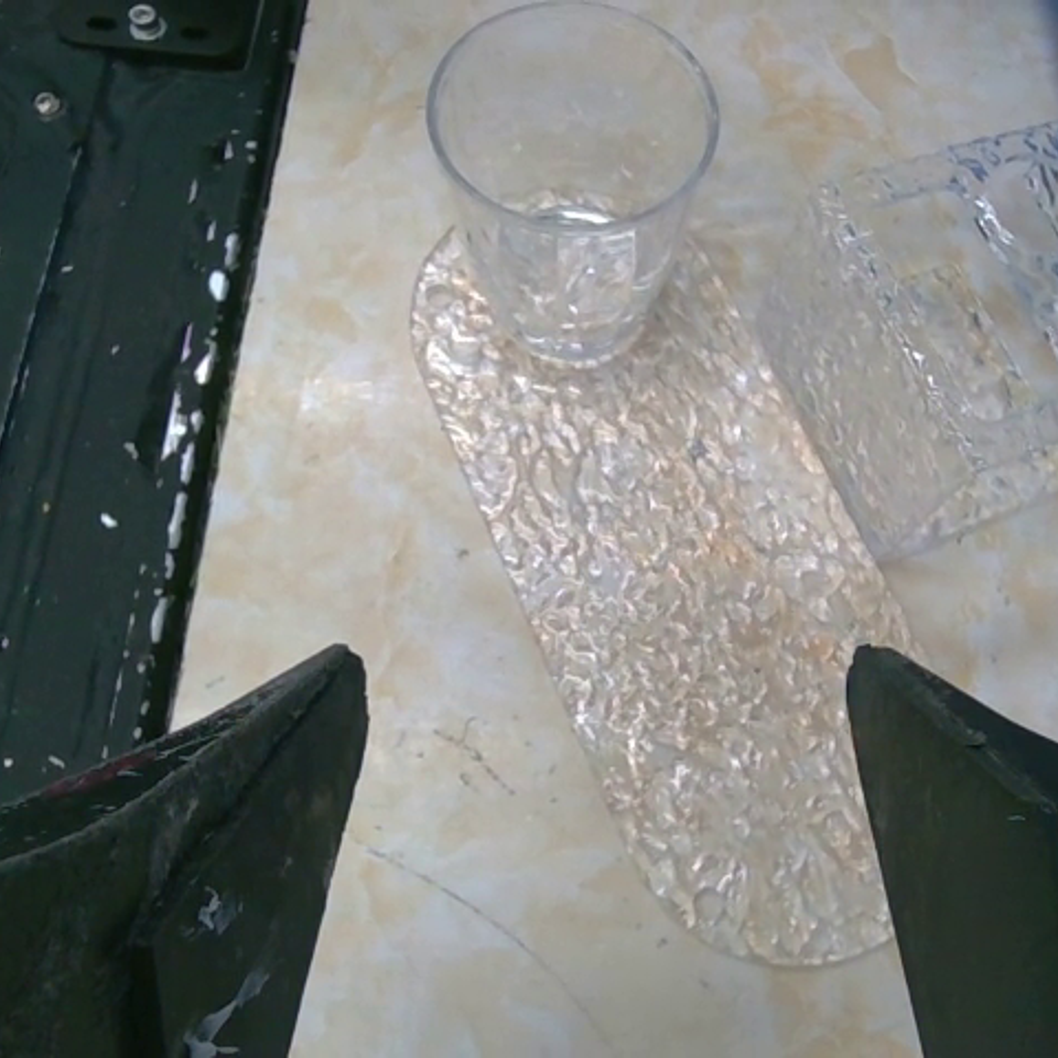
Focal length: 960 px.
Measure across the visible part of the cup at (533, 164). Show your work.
True size ≈ 8.0 cm
Opposite edges: (429, 125), (681, 219)
Apparent size = √((681 - 429)² + (219 - 125)²) = 269 px
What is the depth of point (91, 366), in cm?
32.9
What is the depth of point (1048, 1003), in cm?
8.2
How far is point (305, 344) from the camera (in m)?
0.343
